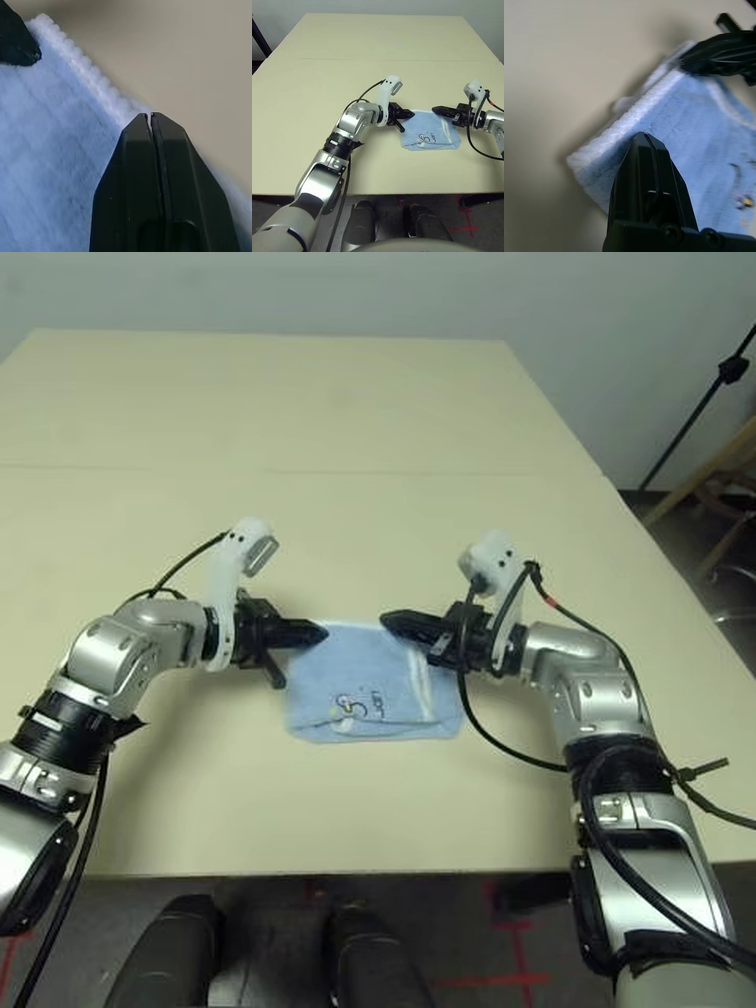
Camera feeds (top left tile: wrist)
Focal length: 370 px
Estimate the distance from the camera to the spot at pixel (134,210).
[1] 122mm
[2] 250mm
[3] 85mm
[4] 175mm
3

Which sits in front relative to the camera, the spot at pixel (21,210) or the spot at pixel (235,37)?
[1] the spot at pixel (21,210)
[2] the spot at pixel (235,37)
1

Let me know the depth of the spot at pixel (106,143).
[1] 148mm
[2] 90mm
1

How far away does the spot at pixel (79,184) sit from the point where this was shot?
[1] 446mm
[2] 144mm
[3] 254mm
2

